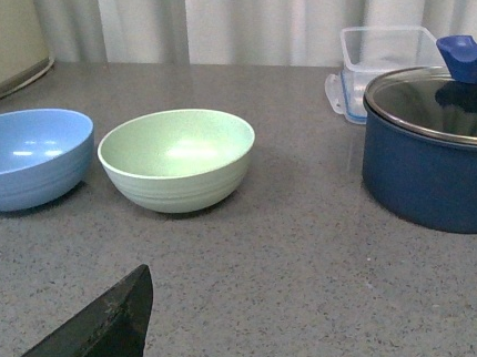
Which side would I find the blue bowl seen at x=6, y=177 on relative to my fingers, left or right?
[a] left
[b] right
-> [a] left
How much further along its pointing direction must the tool tip go to reach the level of the green bowl seen at x=173, y=161?
[a] 47.9 cm
[b] 71.8 cm
[c] 32.0 cm
-> [c] 32.0 cm
38 cm forward along the gripper axis — would that still leave it short of the blue bowl seen at x=6, y=177?
[a] Yes
[b] No
-> [b] No
State the lateral offset of the green bowl seen at x=173, y=161 with respect to the gripper tips.
[a] left 12.6 cm
[b] right 12.6 cm
-> [a] left 12.6 cm
